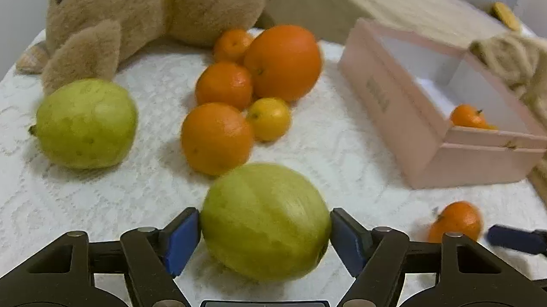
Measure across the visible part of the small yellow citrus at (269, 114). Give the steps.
True span ≈ 3.3 cm
Edges: (263, 98), (278, 139)
Apparent span = sqrt((278 - 263)^2 + (139 - 98)^2) = 44 px
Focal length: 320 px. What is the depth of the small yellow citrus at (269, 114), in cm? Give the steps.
Depth = focal length * true span / apparent span = 320 * 3.3 / 44 = 24.0 cm
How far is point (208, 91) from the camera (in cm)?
24.6
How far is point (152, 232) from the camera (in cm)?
9.8
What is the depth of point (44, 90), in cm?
19.6
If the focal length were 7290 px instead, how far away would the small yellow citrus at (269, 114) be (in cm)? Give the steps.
Depth = focal length * true span / apparent span = 7290 * 3.3 / 44 = 546.8 cm
